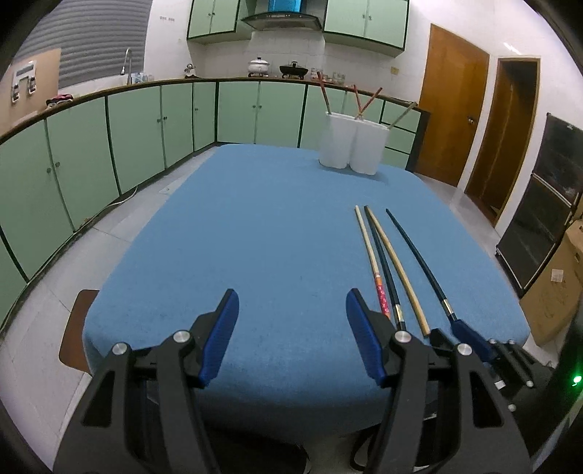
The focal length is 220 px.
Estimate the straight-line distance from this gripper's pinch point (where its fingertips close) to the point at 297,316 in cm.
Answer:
7.2

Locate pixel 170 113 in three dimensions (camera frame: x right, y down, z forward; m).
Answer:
(-0.977, -0.998, 1.383)

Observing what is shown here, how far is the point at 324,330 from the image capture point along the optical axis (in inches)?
7.30

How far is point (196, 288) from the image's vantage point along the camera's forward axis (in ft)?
0.662

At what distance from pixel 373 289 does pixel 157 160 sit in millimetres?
1791

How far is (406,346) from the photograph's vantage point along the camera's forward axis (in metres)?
0.064

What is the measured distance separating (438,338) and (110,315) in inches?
12.19

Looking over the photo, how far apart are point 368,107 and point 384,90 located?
2.128 ft

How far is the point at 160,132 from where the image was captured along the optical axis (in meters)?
1.358

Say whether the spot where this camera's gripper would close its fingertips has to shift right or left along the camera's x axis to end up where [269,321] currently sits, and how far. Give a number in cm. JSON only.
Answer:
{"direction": "left", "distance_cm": 2.0}

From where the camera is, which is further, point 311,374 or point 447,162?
point 447,162

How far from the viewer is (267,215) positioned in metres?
0.317

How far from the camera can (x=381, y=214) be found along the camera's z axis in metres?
0.362

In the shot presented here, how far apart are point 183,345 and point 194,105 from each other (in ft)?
7.232

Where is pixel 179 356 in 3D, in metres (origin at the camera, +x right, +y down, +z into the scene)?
(-0.039, 0.040, 0.063)

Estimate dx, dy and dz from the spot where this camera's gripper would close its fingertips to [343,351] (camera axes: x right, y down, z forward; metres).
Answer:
(0.043, 0.060, 0.039)

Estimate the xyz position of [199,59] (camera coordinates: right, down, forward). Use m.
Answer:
(-1.206, -2.306, 1.990)

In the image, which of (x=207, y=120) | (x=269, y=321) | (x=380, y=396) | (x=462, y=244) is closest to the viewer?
(x=380, y=396)

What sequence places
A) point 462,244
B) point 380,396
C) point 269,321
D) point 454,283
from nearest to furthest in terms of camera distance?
point 380,396 < point 269,321 < point 454,283 < point 462,244

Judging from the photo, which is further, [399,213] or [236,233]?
[399,213]

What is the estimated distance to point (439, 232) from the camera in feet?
1.138

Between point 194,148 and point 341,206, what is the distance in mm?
2033

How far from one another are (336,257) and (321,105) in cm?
205.8

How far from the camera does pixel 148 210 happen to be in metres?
1.169

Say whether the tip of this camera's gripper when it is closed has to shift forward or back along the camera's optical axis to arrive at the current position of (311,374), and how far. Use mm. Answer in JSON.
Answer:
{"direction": "forward", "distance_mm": 21}

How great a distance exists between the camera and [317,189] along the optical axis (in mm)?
403

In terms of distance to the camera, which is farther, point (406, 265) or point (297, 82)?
point (297, 82)
